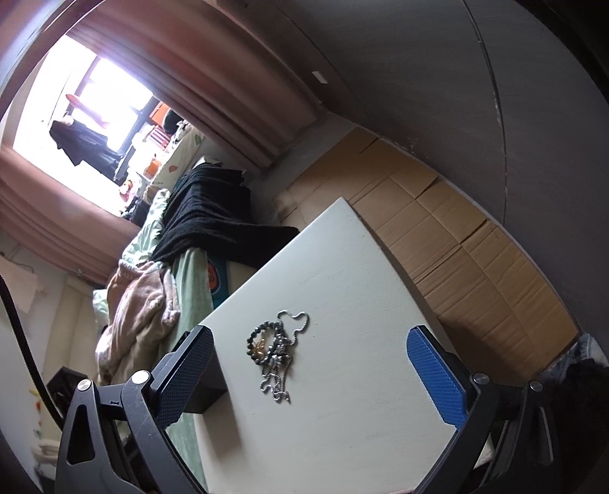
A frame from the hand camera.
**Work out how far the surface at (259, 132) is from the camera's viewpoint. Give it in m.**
1.326 meters

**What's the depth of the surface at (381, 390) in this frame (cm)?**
18.4 centimeters

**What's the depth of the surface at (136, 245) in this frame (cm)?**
112.5 centimeters

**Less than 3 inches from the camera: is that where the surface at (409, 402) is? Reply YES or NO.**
NO

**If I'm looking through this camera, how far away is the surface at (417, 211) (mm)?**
712 millimeters

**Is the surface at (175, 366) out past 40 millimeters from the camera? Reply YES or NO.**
YES

